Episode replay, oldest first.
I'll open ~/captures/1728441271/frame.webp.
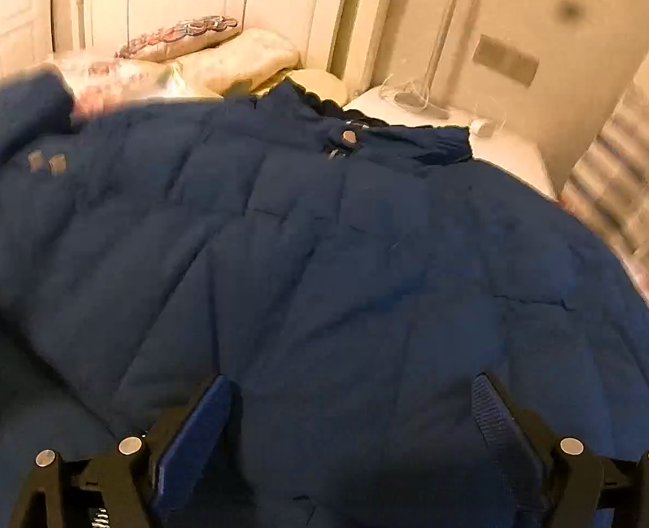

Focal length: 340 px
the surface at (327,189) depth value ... 21 cm
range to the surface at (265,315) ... 15 cm
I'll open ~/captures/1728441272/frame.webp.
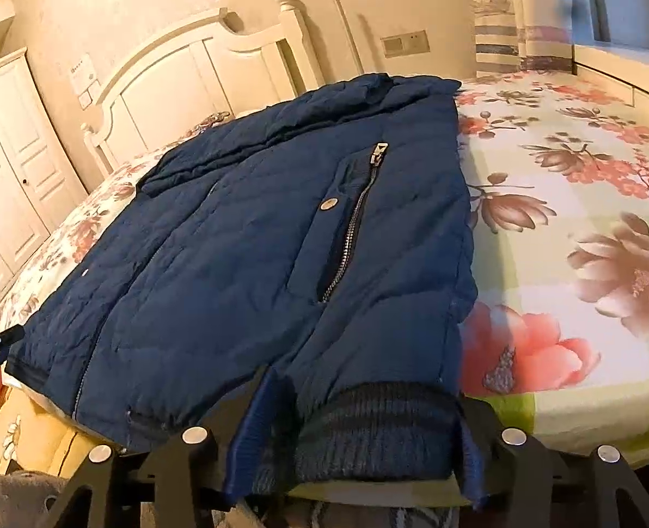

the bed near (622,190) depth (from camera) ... 17 cm
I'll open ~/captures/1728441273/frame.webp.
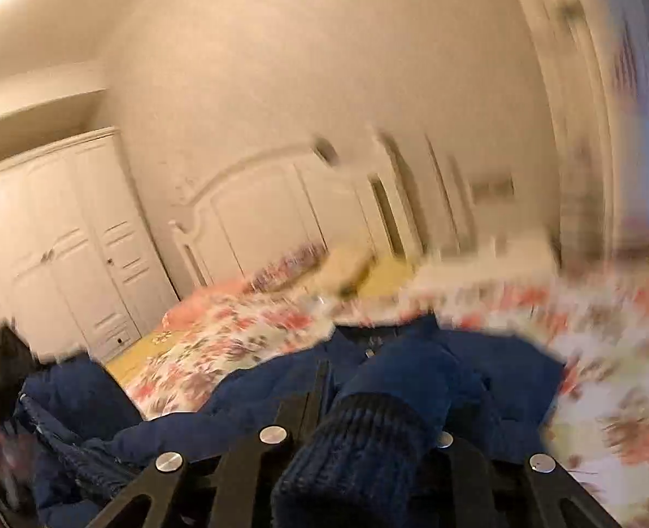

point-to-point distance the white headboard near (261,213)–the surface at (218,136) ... 52 cm
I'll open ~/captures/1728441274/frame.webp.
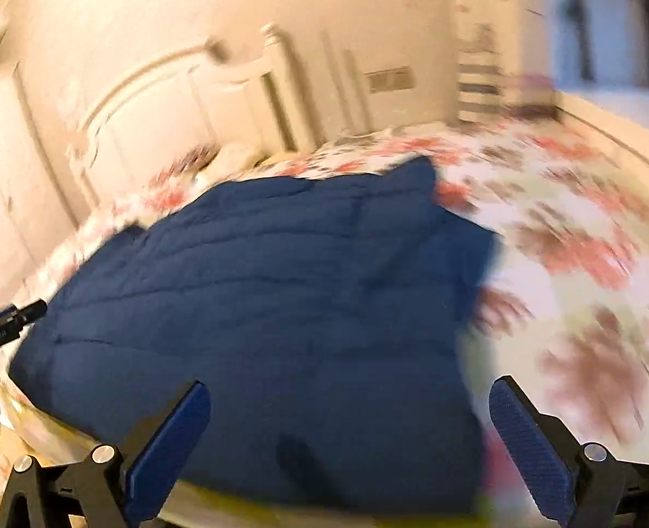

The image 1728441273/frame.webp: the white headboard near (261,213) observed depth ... 175 cm
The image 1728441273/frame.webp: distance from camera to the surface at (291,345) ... 73 cm
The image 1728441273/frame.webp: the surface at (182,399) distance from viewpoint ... 59 cm
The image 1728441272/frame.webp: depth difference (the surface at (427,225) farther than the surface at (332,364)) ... 5 cm
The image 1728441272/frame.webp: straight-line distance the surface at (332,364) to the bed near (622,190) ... 24 cm
